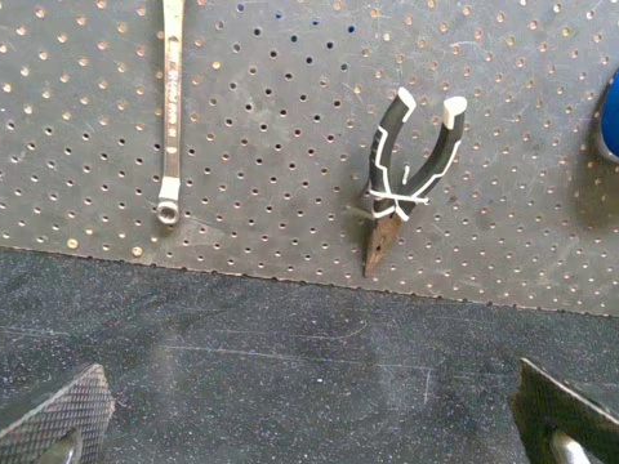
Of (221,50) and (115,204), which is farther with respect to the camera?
(115,204)

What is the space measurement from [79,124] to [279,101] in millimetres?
149

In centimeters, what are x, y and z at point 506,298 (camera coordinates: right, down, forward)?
(18.7, 6.3, 40.1)

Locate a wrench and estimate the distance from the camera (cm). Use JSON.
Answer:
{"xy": [169, 116], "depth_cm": 30.4}

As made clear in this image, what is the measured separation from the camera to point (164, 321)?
30.4cm

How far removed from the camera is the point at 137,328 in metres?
0.29

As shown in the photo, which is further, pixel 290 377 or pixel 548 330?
pixel 548 330

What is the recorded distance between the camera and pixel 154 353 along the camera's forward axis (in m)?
0.28

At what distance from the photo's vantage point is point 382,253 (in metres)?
0.36

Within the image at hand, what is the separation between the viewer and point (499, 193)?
0.35 metres

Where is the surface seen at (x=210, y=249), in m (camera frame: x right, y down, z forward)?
(-0.085, 0.015, 0.357)

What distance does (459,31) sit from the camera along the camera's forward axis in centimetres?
30.0

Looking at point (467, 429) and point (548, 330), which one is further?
point (548, 330)

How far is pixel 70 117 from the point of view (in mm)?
301

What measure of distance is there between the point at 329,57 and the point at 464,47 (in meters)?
0.10

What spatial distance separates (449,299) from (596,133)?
0.601ft

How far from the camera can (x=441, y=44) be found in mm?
302

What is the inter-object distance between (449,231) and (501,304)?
101mm
